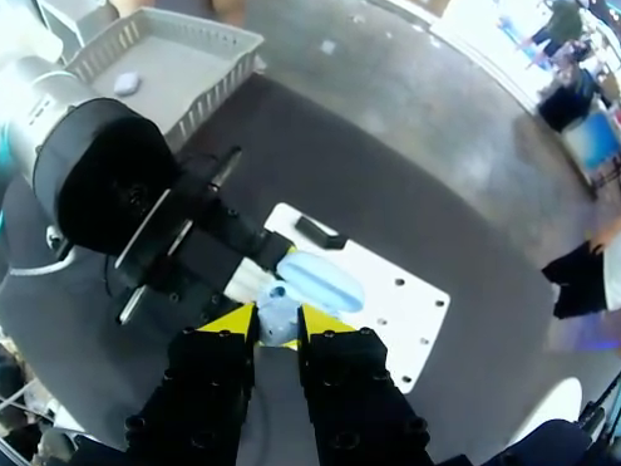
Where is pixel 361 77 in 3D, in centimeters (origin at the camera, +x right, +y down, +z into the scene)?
(32.4, -91.5, 136.7)

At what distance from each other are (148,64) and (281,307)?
525 millimetres

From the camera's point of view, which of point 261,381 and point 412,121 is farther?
point 412,121

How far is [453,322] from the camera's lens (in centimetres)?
35.3

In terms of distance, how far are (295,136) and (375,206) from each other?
0.518ft

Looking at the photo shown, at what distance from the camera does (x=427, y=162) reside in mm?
1276

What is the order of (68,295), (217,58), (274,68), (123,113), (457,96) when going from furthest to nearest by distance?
(457,96) > (274,68) > (217,58) > (68,295) > (123,113)

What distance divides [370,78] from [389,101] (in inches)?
7.65

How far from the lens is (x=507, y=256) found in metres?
0.402

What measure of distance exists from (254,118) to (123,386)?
0.440 metres

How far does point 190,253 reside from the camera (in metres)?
0.315

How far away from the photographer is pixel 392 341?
1.072 ft

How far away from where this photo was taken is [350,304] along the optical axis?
0.130m

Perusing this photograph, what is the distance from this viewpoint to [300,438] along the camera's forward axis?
10.97 inches

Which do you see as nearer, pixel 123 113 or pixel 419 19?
pixel 123 113

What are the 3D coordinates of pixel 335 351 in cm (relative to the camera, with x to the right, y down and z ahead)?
(0.9, 4.0, 8.4)

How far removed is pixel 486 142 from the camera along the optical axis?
142.1cm
